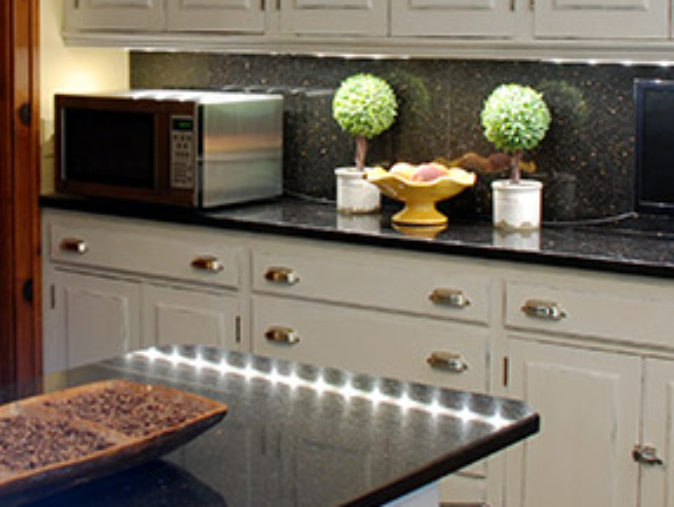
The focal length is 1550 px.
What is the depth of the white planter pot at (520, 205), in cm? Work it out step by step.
Edges: (522, 178), (522, 233)
True size: about 13.8 cm
Size in pixels = 233 - 178 = 55 px
Depth = focal length * true size / size in pixels = 1550 * 13.8 / 55 = 388.9 cm
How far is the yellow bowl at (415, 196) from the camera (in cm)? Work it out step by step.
Edges: (369, 180), (475, 181)
True size: about 26.3 cm
Size in pixels = sqrt((475 - 369)^2 + (181 - 180)^2) = 106 px
Depth = focal length * true size / size in pixels = 1550 * 26.3 / 106 = 384.6 cm
